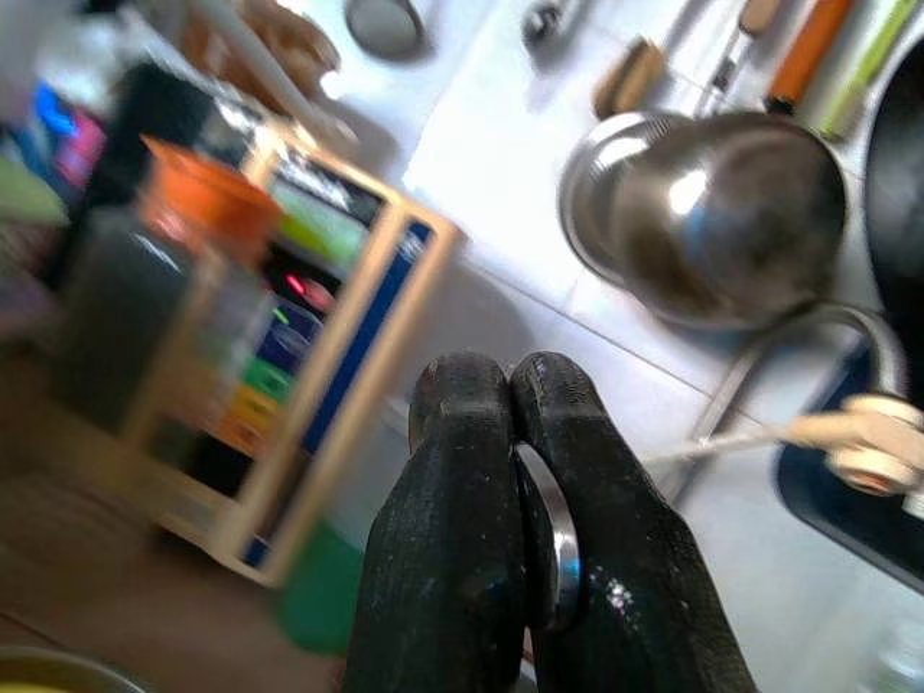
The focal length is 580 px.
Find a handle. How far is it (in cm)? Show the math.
Position in the image: (556, 540)
Edges: (543, 459), (560, 630)
Size in the image = √((560 − 543)² + (630 − 459)²) = 172 px
Real size ≈ 1.9 cm
Depth = focal length × real size / size in the image = 580 × 1.9 / 172 = 6.4 cm
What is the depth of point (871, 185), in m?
0.473
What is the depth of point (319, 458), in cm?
37.1
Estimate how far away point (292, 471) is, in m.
0.372
